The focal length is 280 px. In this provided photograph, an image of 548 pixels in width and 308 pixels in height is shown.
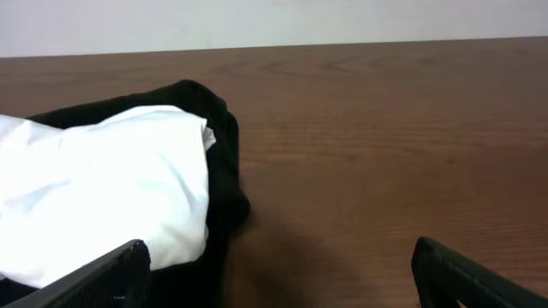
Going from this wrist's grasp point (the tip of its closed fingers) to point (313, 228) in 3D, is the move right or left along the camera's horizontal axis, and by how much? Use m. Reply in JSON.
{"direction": "right", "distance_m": 0.037}

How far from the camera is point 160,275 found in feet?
0.588

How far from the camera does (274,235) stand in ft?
0.851

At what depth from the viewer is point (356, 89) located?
45.7cm

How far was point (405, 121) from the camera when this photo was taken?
39.3cm

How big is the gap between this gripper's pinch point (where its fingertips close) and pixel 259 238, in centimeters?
16.8

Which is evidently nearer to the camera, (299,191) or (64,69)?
(299,191)

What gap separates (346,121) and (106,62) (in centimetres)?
46.0

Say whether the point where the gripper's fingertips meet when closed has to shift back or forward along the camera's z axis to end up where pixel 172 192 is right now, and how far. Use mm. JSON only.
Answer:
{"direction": "forward", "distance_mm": 80}

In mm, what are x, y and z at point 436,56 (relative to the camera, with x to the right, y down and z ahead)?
(323, -197, 556)

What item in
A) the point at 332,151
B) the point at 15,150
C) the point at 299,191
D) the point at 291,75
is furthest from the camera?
the point at 291,75

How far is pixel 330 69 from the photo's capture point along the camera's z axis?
508mm

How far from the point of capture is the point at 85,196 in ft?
0.548

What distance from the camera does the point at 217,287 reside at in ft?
0.734

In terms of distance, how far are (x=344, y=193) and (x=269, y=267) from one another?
11.3cm

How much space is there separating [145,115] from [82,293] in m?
0.180

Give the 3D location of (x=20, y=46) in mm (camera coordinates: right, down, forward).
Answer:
(-491, -208, 531)

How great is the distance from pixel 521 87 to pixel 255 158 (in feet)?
1.566

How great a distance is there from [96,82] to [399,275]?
52.4 cm

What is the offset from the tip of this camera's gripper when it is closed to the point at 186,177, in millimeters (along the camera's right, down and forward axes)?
(-59, -18, 90)

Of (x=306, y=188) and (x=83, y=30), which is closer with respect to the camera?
(x=306, y=188)

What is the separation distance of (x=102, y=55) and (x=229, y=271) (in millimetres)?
533

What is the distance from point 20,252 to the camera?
14.4 cm

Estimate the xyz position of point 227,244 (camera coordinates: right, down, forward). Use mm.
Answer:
(-44, 82, 252)

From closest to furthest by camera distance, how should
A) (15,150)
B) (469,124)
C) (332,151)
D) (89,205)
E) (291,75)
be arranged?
1. (89,205)
2. (15,150)
3. (332,151)
4. (469,124)
5. (291,75)

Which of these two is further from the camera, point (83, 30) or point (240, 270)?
point (83, 30)

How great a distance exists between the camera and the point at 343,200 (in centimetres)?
29.0
